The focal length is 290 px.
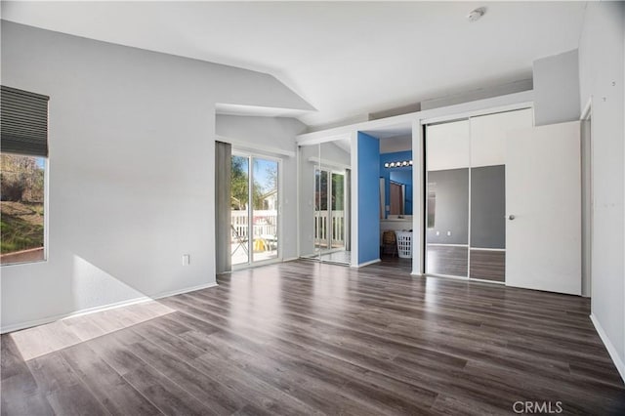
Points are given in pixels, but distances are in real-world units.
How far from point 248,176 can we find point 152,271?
8.20ft

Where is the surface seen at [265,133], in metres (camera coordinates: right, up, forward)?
(-0.91, 1.44, 5.67)

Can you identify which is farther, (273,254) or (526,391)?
(273,254)

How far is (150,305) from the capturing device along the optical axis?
3420mm

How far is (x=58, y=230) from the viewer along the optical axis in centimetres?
291

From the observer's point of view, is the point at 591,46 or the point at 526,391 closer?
the point at 526,391

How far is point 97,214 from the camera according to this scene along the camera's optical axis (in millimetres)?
3176

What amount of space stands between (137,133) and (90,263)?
155 cm

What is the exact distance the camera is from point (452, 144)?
468cm

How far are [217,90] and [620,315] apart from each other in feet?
15.7

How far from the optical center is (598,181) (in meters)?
2.55

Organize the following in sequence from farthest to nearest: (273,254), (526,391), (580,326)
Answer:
(273,254), (580,326), (526,391)

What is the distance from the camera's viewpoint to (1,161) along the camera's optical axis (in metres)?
2.71

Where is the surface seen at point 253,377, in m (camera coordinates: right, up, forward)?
(-0.38, -1.10, 1.91)

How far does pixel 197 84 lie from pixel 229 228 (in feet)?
7.45

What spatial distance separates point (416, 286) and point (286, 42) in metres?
3.65

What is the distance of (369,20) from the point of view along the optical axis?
327 cm

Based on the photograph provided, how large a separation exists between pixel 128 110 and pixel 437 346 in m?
3.99

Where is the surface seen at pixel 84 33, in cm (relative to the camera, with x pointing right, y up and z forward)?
(-236, 180, 304)

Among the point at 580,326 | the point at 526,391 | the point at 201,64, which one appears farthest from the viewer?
the point at 201,64

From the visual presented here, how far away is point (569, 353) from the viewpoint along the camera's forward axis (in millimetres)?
2168

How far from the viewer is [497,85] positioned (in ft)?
14.2

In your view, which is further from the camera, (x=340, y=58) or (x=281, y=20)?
(x=340, y=58)
